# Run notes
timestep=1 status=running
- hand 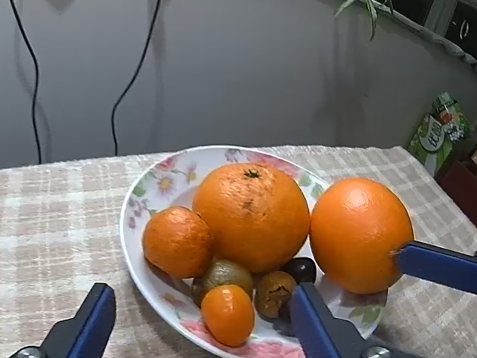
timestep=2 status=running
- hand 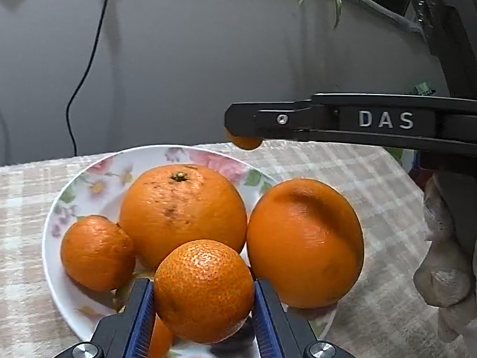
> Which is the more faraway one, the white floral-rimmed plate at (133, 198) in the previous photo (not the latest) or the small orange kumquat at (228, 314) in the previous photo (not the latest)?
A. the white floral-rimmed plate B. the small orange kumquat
A
